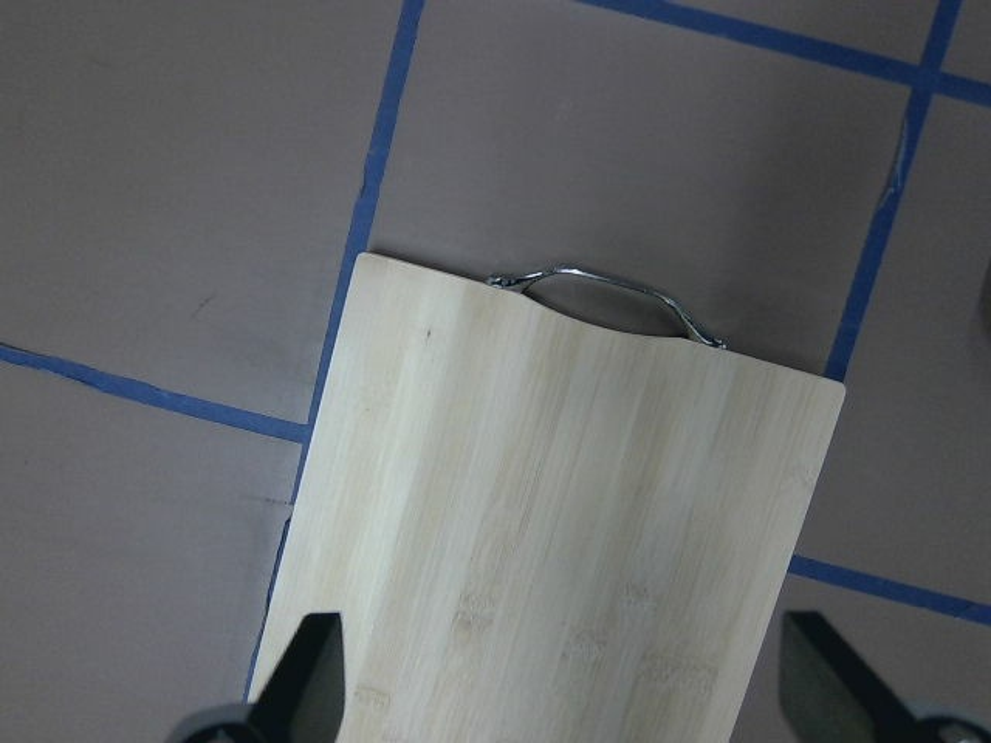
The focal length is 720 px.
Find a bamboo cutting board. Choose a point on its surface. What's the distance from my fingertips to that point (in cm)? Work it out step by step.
Where the fingertips would meet: pixel (555, 631), depth: about 16.0 cm
Bamboo cutting board: pixel (552, 506), depth: about 34.8 cm
Ahead = object depth - fingertip depth = 34.8 - 16.0 = 18.8 cm
Right of the fingertips: about 1.3 cm
Down from the fingertips: about 0.7 cm
Total distance = sqrt(ahead^2 + right^2 + down^2) = sqrt(18.8^2 + 1.3^2 + 0.7^2) = 18.9 cm
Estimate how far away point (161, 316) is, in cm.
36.3
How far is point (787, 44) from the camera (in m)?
0.332
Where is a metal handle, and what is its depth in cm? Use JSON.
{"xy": [697, 333], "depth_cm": 34.5}
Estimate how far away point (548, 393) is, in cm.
34.3
